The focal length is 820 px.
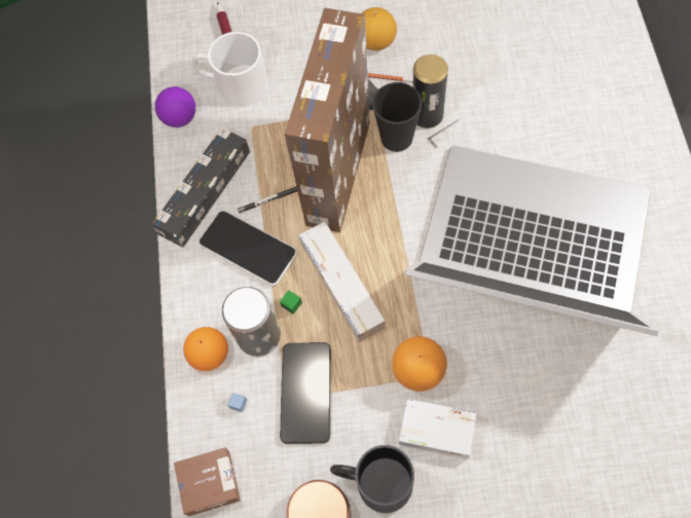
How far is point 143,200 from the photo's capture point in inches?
91.49

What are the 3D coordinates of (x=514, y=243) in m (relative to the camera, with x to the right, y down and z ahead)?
(0.257, -0.024, 1.244)

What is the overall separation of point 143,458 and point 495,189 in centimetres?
121.5

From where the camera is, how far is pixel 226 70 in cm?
140.3

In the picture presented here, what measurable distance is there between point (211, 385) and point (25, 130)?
1.560 metres

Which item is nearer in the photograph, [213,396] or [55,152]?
[213,396]

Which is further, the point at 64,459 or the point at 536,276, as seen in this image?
the point at 64,459

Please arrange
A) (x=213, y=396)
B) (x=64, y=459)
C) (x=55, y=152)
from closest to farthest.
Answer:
(x=213, y=396), (x=64, y=459), (x=55, y=152)

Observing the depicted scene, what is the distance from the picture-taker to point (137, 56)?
2.524 m

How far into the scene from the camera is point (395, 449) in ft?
3.463

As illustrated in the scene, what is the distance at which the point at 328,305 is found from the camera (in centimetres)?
123.3

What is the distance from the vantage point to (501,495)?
1.113 metres

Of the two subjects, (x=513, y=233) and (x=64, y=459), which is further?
(x=64, y=459)

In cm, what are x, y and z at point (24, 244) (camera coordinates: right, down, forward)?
(-89.3, -4.1, 229.1)

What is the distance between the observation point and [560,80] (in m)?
1.369

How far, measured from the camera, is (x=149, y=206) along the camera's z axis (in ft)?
7.599

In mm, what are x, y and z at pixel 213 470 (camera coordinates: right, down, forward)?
(-179, 287, 1116)

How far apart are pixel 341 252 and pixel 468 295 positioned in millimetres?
201

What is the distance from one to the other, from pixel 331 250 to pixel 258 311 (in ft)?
0.585

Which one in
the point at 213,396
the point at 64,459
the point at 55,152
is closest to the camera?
the point at 213,396

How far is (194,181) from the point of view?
1.283 m

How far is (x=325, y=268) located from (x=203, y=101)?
0.393 m

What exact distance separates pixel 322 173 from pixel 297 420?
35.0cm
